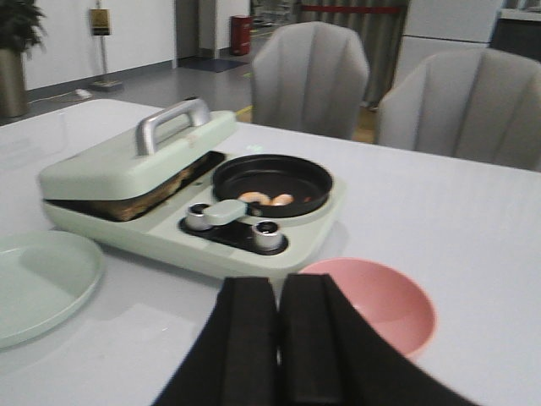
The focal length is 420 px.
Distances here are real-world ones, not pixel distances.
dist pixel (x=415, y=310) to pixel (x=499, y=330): 10.6 centimeters.
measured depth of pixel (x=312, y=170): 59.9 centimeters.
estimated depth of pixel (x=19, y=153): 80.2 centimeters.
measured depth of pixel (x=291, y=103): 181.9 centimeters.
